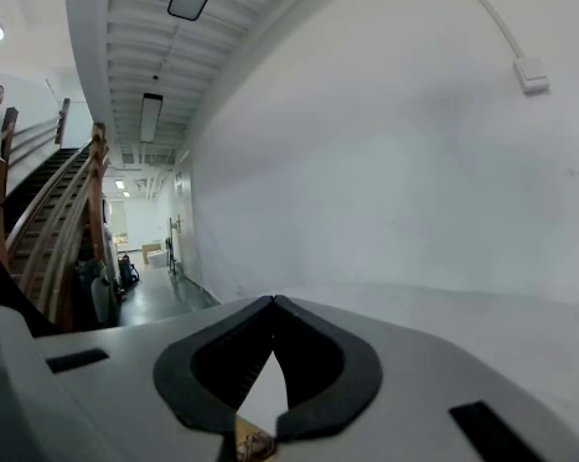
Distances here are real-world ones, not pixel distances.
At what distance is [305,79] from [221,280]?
1913mm

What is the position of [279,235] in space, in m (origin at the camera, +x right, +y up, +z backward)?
(-0.056, -0.029, -1.072)

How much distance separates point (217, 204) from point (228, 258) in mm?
519

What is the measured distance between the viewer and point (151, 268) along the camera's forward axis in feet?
13.022

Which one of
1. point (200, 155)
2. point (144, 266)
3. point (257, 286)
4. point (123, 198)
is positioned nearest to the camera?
point (257, 286)

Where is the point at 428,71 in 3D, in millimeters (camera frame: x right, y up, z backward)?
(451, 484, -394)

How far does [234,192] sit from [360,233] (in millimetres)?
1045

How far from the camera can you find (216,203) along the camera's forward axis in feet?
5.676

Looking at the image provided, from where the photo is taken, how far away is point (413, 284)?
0.583 metres

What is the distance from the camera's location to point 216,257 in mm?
1919

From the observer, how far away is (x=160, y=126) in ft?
7.570

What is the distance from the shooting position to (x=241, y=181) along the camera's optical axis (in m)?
1.318

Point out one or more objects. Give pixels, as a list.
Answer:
- drawer (249, 444)

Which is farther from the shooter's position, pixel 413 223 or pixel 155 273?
pixel 155 273

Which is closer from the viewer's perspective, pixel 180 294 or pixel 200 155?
pixel 200 155

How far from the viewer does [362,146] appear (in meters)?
0.631

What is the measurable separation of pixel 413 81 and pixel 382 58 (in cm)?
15.5

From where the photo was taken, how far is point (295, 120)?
0.839 m
